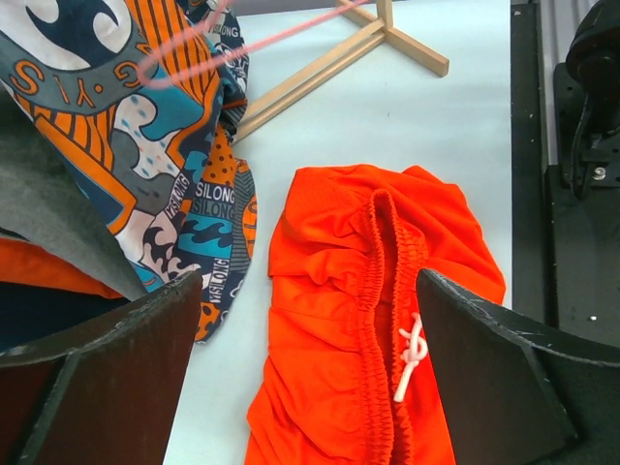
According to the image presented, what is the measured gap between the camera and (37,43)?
23.3 cm

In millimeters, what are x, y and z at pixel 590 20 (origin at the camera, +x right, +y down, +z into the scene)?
(274, -212, 371)

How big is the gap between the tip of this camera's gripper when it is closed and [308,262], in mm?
285

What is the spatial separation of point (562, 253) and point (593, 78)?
0.179 m

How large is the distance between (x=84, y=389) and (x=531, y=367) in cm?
8.7

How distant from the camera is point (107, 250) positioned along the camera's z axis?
34.6 cm

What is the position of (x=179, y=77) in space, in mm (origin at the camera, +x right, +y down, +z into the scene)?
(-123, -145, 346)

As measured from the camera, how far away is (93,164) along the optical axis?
0.268m

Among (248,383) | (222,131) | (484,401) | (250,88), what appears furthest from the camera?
(250,88)

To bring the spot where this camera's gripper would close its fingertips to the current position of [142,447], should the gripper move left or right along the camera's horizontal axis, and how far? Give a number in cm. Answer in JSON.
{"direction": "left", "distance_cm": 4.3}

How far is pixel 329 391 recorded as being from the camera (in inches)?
14.59

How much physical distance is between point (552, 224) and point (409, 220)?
16.0 cm

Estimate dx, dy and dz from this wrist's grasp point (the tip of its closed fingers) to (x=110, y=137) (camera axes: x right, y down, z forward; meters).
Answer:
(-0.153, -0.093, 0.138)

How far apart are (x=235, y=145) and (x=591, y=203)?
479mm

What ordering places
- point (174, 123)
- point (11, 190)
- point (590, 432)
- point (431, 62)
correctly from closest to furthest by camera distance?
point (590, 432)
point (11, 190)
point (174, 123)
point (431, 62)

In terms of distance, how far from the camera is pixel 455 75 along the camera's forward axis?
559 millimetres

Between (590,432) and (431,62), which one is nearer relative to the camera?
(590,432)

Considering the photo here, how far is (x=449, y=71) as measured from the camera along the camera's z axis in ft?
1.854

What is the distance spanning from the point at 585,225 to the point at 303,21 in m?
0.583

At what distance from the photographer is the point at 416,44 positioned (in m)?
0.574

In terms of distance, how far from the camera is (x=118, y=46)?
274mm

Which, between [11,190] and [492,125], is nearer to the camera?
[11,190]

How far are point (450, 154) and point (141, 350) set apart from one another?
0.481m

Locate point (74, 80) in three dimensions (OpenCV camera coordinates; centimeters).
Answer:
(-16.4, -10.6, 25.7)

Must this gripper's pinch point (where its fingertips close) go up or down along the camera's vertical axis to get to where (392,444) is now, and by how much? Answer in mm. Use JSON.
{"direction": "down", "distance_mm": 156}

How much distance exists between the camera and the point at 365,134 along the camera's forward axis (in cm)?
54.7
